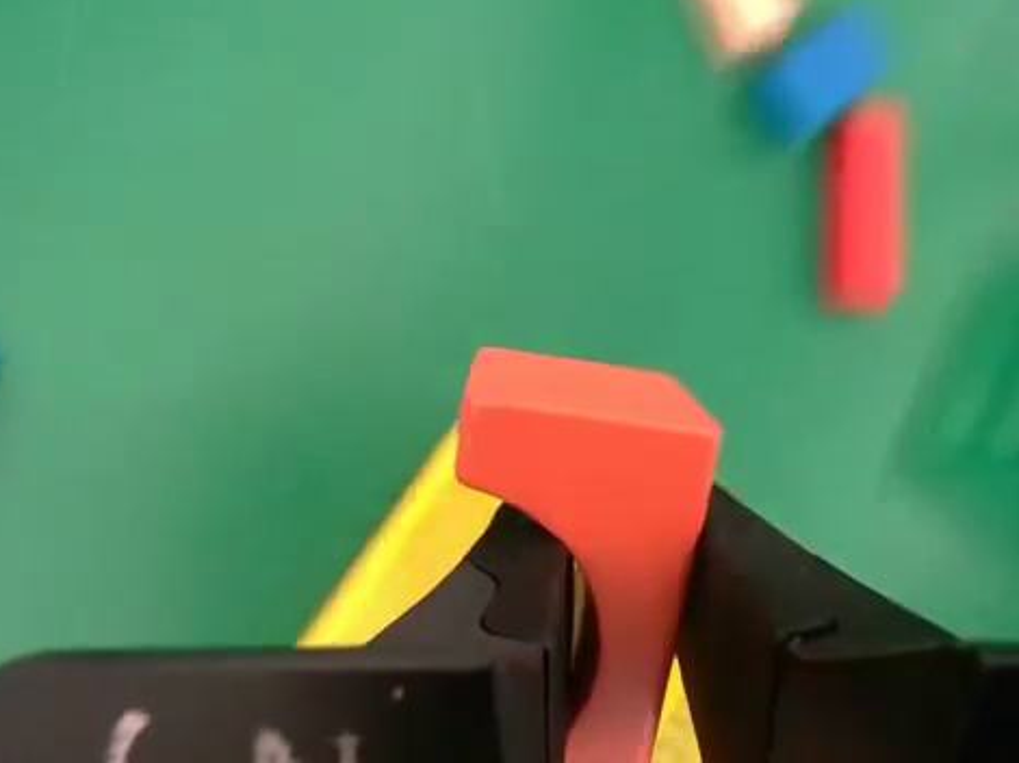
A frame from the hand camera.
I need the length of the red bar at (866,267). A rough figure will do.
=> Around 3 inches long.
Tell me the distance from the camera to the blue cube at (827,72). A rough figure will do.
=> The depth is 10 inches.
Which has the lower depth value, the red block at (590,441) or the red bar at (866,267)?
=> I'd say the red block.
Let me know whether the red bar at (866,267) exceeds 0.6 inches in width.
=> Yes.
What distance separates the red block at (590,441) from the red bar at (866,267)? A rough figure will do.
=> They're about 9 inches apart.
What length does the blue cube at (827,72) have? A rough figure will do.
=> It comes to about 2 inches.
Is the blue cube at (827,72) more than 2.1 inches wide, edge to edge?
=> No.
